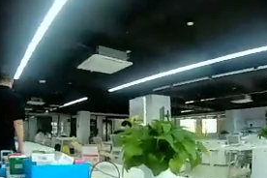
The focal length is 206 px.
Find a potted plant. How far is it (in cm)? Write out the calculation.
Position in the image: (159, 148)
Endpoints: (132, 125), (179, 170)
Apparent size = sqrt((179 - 132)**2 + (170 - 125)**2) = 65 px
Real size ~ 25.1 cm
Distance = focal length * real size / apparent size = 206 * 25.1 / 65 = 79.5 cm
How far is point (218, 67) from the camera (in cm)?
432.6
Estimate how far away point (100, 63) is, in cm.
419.6
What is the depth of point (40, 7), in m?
2.506
